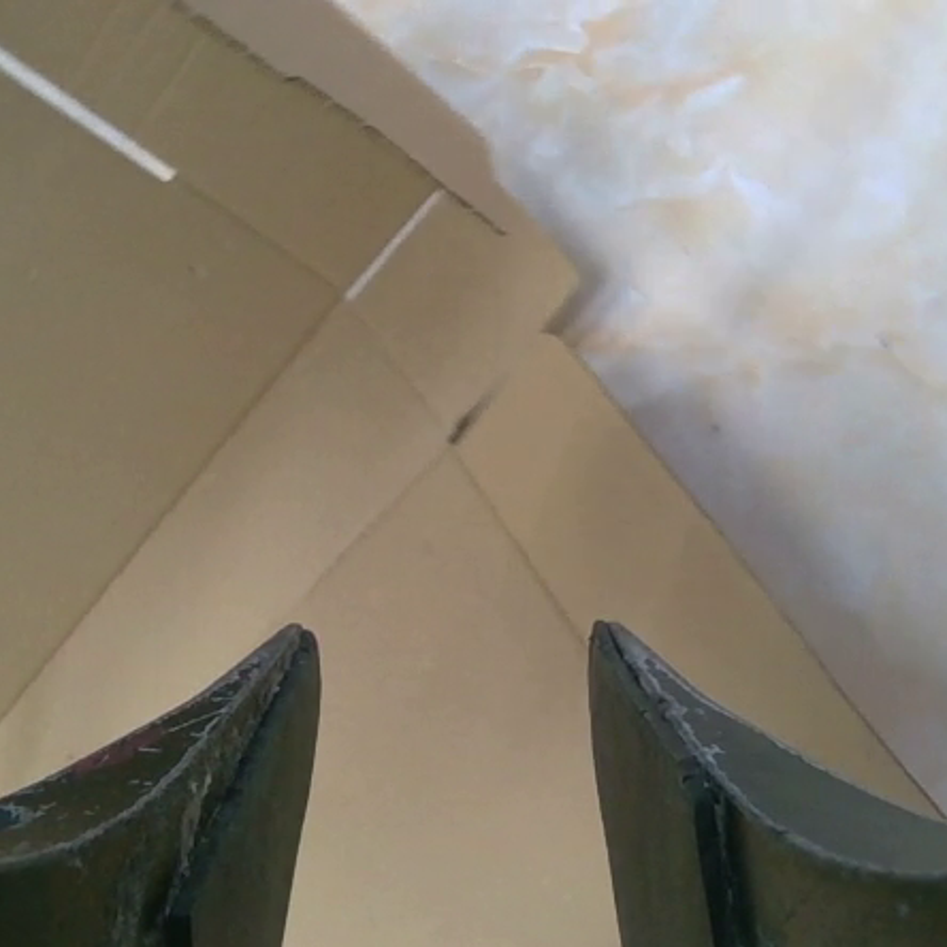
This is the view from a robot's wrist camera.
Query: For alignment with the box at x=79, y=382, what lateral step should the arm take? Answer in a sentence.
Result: In the left-right direction, the box at x=79, y=382 is displaced from the claw by 0.118 m to the left.
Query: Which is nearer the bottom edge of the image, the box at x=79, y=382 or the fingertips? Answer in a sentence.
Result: The fingertips are closer to the bottom edge than the box at x=79, y=382.
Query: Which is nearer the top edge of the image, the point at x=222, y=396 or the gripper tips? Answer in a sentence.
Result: The point at x=222, y=396 is closer to the top edge than the gripper tips.
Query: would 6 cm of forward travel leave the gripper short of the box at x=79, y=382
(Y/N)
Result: Y
